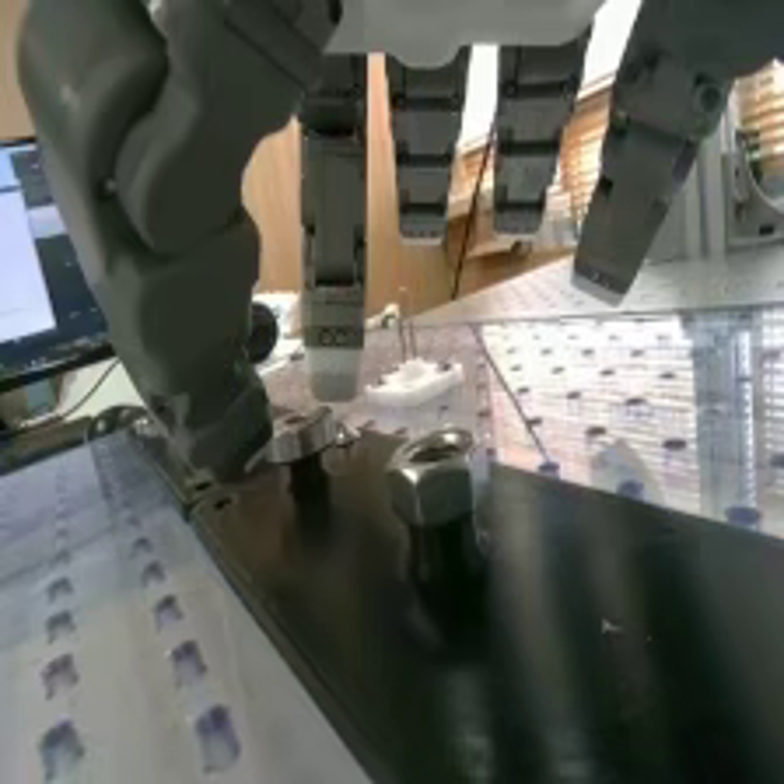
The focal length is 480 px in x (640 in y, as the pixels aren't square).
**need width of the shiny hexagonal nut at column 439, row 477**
2.0 centimetres

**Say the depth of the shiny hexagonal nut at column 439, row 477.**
9.1 centimetres

